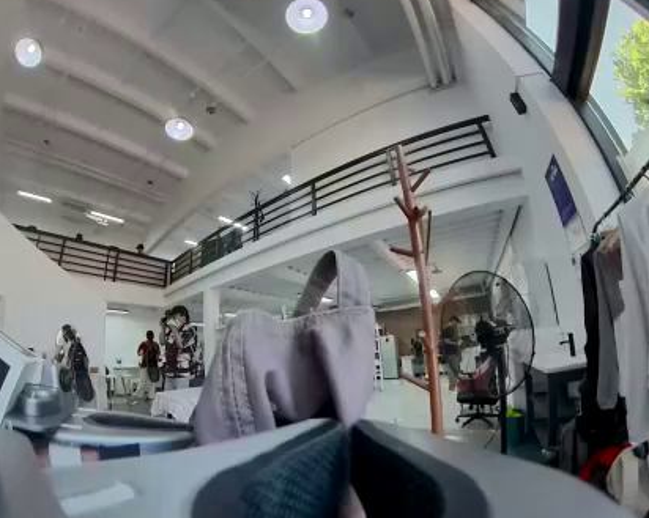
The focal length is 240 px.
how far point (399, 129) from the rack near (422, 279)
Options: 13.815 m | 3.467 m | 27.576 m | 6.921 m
3.467 m

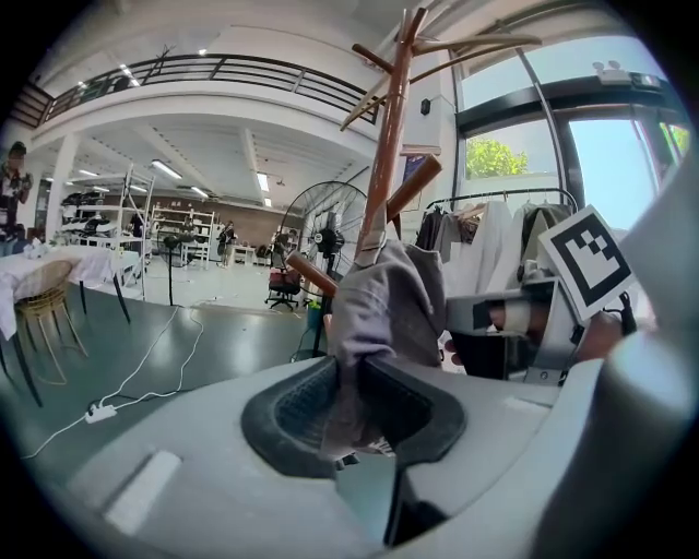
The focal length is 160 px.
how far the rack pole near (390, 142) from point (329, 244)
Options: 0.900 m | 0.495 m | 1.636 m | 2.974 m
0.900 m

